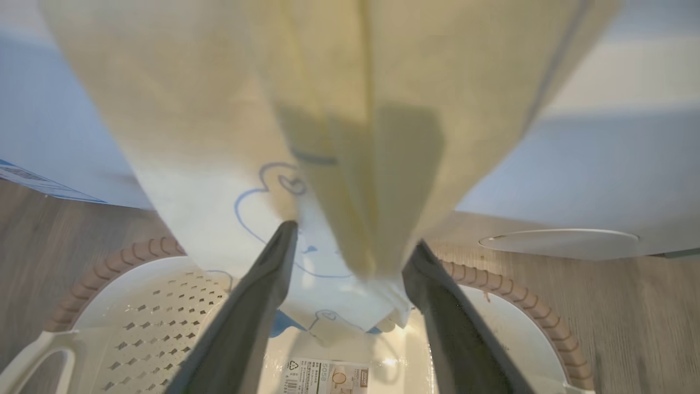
farther from camera (the surface at (78,134) vs the surface at (558,126))	surface at (78,134)
closer one (the surface at (522,169), the surface at (587,343))	surface at (522,169)
shallower of the surface at (570,200) and the surface at (560,270)	surface at (570,200)
the surface at (78,134) to the surface at (560,270) dist (centimetres)	44.2
camera-to-surface at (641,77) distance (centimetres)	6.8
3D distance between the surface at (570,200) and the surface at (558,126) (centimetres)	8.8
